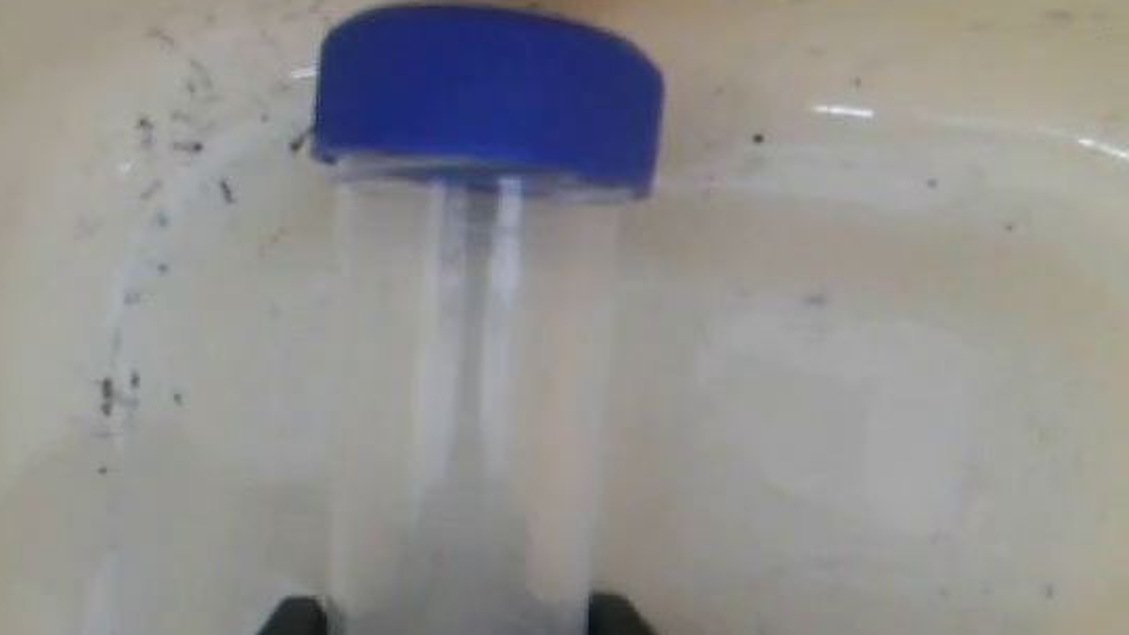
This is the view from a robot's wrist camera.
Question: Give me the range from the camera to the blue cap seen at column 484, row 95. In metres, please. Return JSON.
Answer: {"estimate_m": 0.081}

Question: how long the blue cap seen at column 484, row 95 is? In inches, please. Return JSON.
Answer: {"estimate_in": 1.2}

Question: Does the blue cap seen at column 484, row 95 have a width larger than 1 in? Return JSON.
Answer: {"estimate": false}

